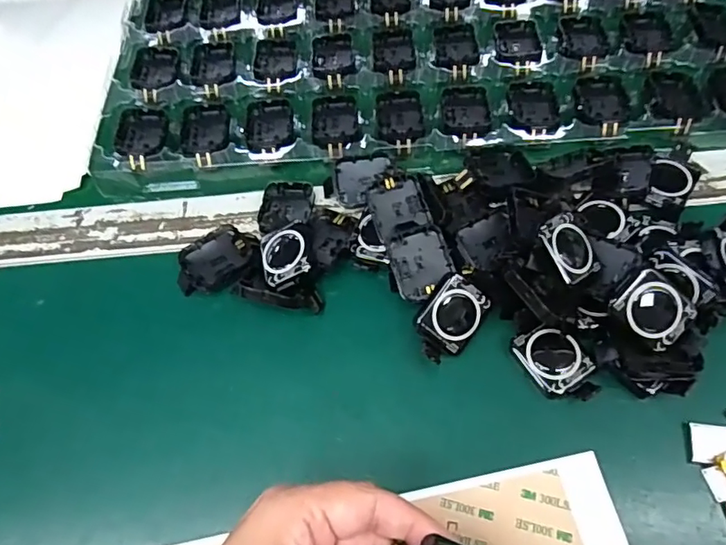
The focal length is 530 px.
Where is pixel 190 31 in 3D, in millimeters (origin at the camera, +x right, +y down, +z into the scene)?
(-138, -193, 422)

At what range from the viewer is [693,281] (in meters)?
0.278

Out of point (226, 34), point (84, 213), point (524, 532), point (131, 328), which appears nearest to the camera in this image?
point (524, 532)

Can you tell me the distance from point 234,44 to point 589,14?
10.85 inches

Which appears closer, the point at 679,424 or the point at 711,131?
the point at 679,424

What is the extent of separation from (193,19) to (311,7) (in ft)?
0.316

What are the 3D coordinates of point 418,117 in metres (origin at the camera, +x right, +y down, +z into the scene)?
(0.038, -0.108, 0.367)

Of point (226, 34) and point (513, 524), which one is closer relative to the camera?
point (513, 524)

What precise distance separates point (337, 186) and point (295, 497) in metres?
0.198

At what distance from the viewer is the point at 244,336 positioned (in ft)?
1.032

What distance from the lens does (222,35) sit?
41.8 cm

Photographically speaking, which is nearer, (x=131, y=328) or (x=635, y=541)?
(x=635, y=541)

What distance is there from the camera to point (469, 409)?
29.2 centimetres

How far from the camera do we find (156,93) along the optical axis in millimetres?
394

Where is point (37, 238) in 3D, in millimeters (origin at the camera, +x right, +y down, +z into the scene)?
(-218, -23, 353)

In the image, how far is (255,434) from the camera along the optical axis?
291mm

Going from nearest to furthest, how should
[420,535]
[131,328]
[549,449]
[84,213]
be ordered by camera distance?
[420,535], [549,449], [131,328], [84,213]

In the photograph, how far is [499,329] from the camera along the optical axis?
0.304 meters

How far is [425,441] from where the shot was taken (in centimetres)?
28.5

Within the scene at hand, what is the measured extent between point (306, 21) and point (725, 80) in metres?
0.308

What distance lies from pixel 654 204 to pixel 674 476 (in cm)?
15.4

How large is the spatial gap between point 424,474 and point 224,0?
39.7 centimetres

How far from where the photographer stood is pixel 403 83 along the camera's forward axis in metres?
0.383
